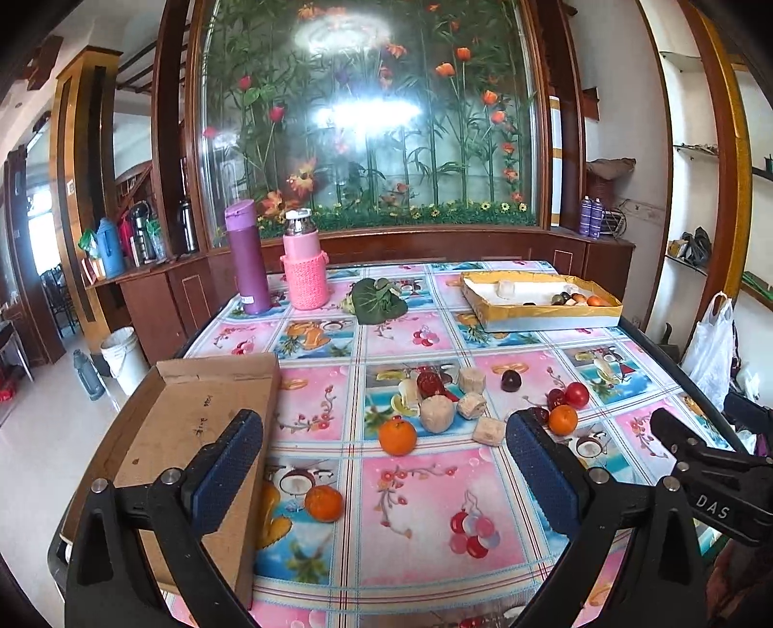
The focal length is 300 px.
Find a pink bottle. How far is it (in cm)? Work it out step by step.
Position in the image: (304, 260)
Edges: (283, 263), (326, 254)
Span in pixels = sqrt((326 - 283)**2 + (263 - 254)**2) = 44 px
Real span ~ 8.2 cm
Depth = focal length * real span / span in pixels = 300 * 8.2 / 44 = 55.9 cm
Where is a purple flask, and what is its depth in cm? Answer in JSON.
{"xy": [240, 217], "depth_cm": 47.1}
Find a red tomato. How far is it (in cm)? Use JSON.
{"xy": [578, 395], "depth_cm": 27.9}
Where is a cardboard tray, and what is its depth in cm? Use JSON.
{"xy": [183, 404], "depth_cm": 31.7}
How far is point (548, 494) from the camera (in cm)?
7.0
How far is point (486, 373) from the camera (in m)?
0.361
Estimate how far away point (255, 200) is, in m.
1.296
